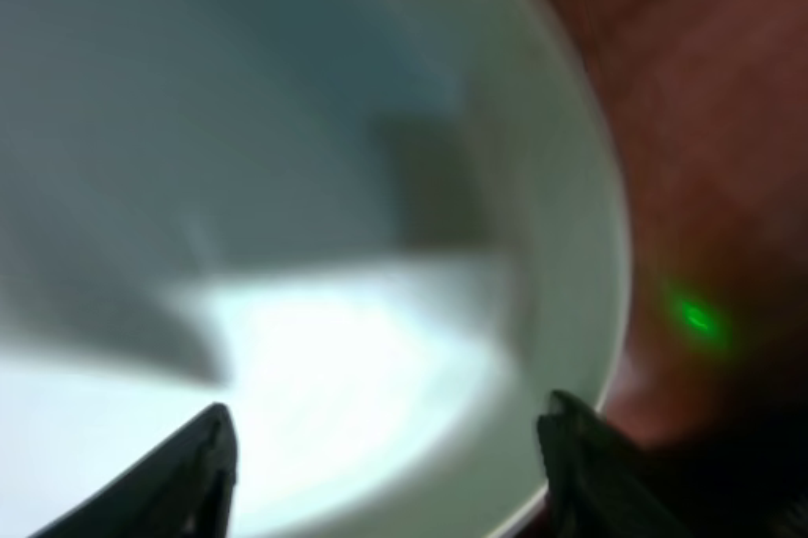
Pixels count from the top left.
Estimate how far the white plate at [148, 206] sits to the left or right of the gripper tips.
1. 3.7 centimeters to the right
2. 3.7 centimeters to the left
2
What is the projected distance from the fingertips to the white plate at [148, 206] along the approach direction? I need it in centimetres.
0.7 centimeters
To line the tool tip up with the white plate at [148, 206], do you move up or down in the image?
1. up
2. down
1
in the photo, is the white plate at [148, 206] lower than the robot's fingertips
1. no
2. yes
1
